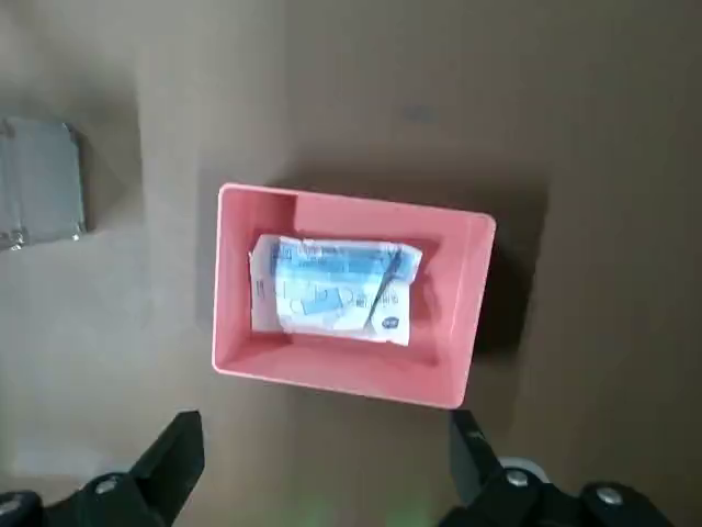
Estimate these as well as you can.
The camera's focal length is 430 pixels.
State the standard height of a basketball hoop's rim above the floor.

10 feet (about 3.05 m)

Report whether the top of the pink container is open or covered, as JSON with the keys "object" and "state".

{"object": "pink container", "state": "open"}

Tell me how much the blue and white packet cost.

I can't tell the packet's price from the photo.

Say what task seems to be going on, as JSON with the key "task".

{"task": "putting a blue and white packet into a bin or picking it out"}

Using depth, how far is the spot at column 318, row 307 from the pink box near column 351, row 379, in centimeters?

10.8 centimeters.

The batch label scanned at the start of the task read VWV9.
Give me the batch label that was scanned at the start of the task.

The batch label scanned at the start was VWV9.

